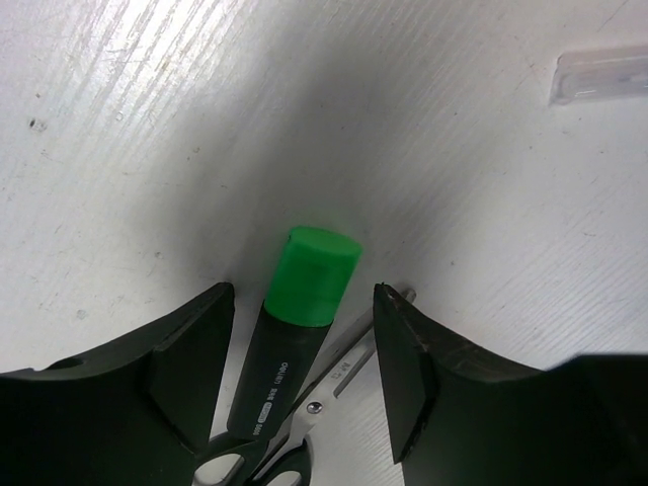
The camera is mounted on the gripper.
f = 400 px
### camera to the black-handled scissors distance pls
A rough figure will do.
Its depth is about 199 mm.

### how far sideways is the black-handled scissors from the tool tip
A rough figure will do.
20 mm to the left or so.

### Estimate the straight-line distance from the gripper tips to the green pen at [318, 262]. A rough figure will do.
Something like 23 mm.

